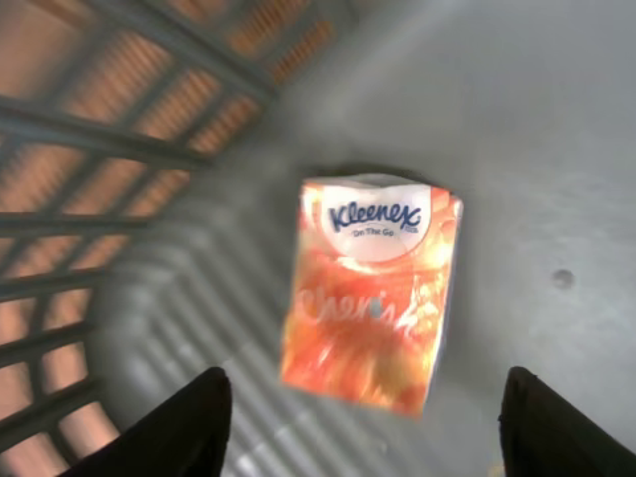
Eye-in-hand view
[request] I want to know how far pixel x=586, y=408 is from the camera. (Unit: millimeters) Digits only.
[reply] 151
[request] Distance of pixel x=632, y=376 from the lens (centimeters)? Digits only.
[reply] 14.5
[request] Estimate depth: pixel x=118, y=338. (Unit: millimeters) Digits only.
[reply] 205
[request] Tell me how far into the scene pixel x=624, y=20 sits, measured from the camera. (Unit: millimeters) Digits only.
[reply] 134
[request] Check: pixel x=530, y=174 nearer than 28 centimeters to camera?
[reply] Yes
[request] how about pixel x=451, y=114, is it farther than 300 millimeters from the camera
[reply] No
